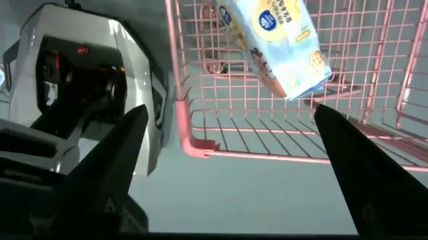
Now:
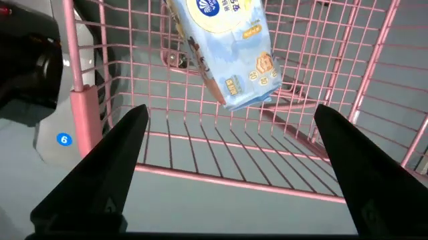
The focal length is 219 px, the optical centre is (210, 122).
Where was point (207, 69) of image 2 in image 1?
[270, 70]
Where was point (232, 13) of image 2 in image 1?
[286, 24]
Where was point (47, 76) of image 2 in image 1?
[114, 98]
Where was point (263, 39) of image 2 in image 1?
[313, 40]
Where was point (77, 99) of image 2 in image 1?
[180, 106]
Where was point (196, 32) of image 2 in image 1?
[260, 43]
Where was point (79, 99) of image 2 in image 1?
[182, 106]
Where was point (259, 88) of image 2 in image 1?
[313, 79]
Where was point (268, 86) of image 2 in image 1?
[320, 77]
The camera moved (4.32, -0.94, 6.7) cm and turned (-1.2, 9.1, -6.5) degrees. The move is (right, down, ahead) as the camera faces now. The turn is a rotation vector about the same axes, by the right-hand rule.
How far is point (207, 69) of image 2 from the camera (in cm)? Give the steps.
Match in image 1: (270, 70)
Lens distortion: small
Without the rotation = (270, 70) rotated by (1.2, -9.1, 6.5) degrees = (240, 72)
Disparity in x = 240 - 207 = 33 px
Pixels from centre = 240 - 210 = 30 px
Depth = (focal length * move right - pixels from centre * move ahead) / disparity = (219 * 4.32 - 30 * 6.7) / 33 = (946.08 - 201) / 33 = 745.08 / 33 = 22.6 cm
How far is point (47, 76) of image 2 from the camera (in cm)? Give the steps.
Match in image 1: (114, 98)
Lens distortion: small
Without the rotation = (114, 98) rotated by (1.2, -9.1, 6.5) degrees = (73, 77)
Disparity in x = 73 - 47 = 26 px
Pixels from centre = 73 - 210 = -137 px
Depth = (focal length * move right - pixels from centre * move ahead) / disparity = (219 * 4.32 - (-137) * 6.7) / 26 = (946.08 - (-917.9)) / 26 = 1863.98 / 26 = 71.7 cm
